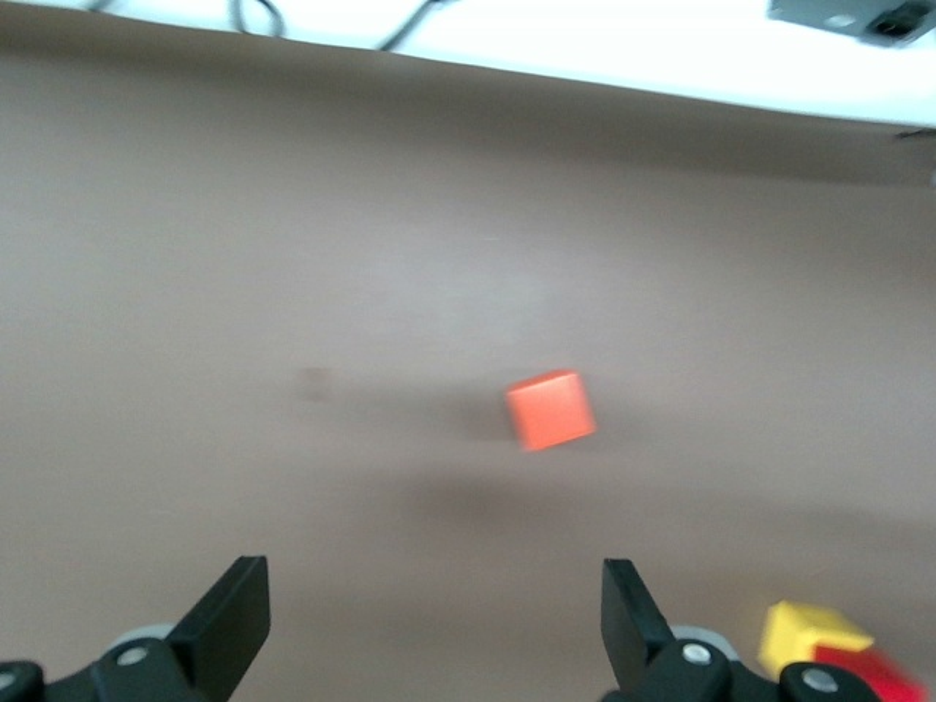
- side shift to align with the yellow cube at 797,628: 263 millimetres right
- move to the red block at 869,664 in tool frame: 307 millimetres right, 190 millimetres down, 242 millimetres forward
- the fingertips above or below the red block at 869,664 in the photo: above
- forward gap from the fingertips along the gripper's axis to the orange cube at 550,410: 266 millimetres
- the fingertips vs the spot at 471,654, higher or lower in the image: higher
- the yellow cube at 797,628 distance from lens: 437 millimetres
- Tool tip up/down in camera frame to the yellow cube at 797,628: down
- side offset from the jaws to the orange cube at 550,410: 69 millimetres right
